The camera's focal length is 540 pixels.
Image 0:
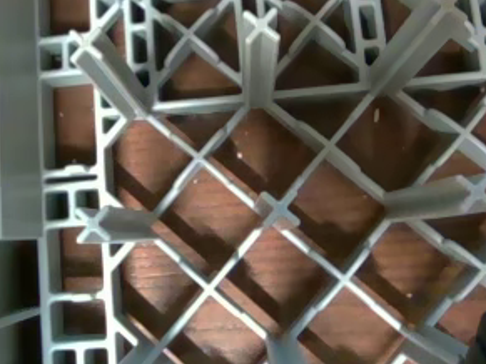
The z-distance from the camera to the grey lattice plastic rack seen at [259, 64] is 182 mm.
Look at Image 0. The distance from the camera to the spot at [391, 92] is 231 mm.
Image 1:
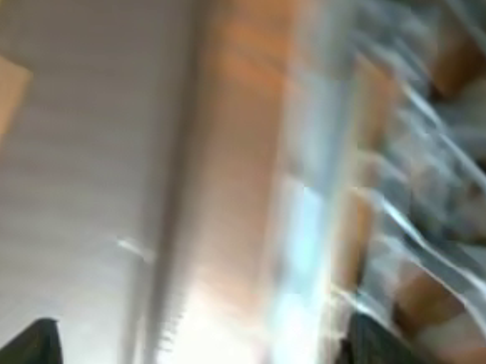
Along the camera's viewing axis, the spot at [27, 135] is 271 mm out.
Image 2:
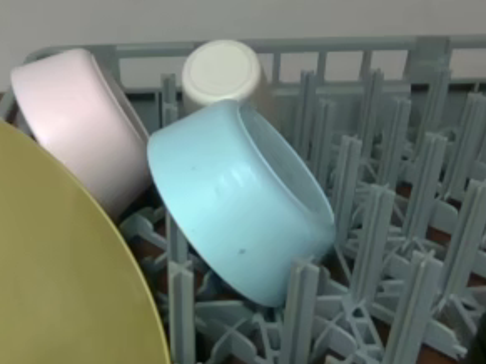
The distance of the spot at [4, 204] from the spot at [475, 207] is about 234 mm.
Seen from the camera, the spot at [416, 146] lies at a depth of 479 mm.
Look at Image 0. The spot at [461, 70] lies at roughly 242 mm from the camera.
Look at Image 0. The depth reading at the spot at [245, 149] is 245 mm.
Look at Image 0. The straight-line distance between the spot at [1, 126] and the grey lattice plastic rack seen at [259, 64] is 100 mm.
